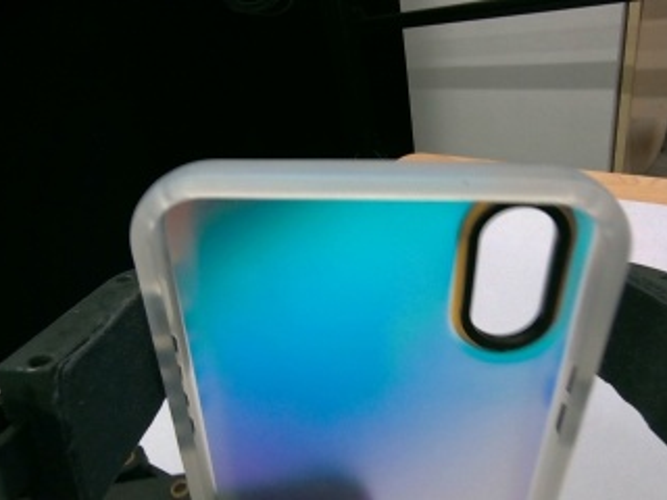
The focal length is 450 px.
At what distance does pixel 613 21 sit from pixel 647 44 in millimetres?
106

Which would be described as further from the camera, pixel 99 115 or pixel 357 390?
pixel 99 115

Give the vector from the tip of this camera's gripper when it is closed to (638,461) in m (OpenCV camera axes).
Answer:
(0.131, 0.093, 0.094)

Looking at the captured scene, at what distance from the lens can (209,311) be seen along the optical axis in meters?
0.07

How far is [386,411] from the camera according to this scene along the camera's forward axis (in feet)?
0.26

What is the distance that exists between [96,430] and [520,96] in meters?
1.59

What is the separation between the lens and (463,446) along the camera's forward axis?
0.263ft

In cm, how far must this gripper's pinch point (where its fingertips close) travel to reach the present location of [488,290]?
24.6

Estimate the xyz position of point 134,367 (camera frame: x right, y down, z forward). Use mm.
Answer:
(-40, 24, 91)

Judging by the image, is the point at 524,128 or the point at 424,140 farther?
the point at 424,140

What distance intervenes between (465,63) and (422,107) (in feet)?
0.82

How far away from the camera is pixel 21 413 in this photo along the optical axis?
0.245 feet

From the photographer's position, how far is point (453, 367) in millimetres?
72

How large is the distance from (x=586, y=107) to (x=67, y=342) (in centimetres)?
153.9

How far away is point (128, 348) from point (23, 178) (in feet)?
3.55

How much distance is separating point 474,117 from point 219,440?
5.442 feet

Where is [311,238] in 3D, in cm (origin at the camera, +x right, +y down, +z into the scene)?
(-0.3, -0.2, 6.3)

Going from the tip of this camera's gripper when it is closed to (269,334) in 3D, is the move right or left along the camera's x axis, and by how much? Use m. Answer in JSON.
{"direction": "left", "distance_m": 0.022}

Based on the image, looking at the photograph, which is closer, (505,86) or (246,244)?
(246,244)

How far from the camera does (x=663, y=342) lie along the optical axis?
0.256 ft

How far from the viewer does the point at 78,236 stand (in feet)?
3.53

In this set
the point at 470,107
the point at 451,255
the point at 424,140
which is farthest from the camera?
the point at 424,140

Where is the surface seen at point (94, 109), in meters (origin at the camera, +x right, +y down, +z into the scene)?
(-0.548, -0.324, 1.051)

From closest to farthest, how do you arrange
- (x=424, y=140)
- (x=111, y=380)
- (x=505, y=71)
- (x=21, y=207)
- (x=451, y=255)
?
1. (x=451, y=255)
2. (x=111, y=380)
3. (x=21, y=207)
4. (x=505, y=71)
5. (x=424, y=140)

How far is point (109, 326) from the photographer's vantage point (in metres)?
0.08

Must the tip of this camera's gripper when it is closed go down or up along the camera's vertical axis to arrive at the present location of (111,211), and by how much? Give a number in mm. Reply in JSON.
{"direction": "up", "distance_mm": 101}

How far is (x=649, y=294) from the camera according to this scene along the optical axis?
8.0cm
